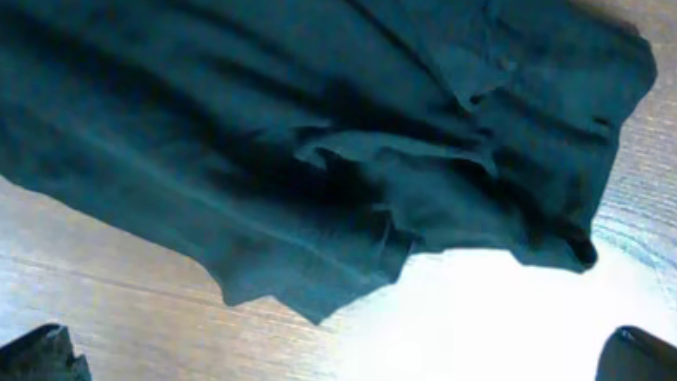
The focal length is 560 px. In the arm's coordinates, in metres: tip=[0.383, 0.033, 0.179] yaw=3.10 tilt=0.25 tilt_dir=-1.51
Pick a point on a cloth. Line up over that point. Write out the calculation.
Cloth: pixel (213, 30)
Where the gripper would land: (349, 155)
Offset right in the picture ~ -0.067 m
Offset up in the picture ~ 0.059 m
Picture right, in the arm's axes = (cos(yaw), sin(yaw)) = (cos(3.10), sin(3.10)) = (-0.999, 0.042)
Picture up, in the arm's axes = (-sin(yaw), cos(yaw)) = (-0.042, -0.999)
Move = offset right * picture right + offset up * picture up = -0.067 * (-0.999, 0.042) + 0.059 * (-0.042, -0.999) = (0.064, -0.062) m
New position = tip + move = (0.383, 0.033) + (0.064, -0.062) = (0.447, -0.029) m
Distance to move = sqrt(0.064**2 + (-0.062)**2) = 0.089 m
Lined up already (within 0.02 m)? 0.089 >= 0.02, so no
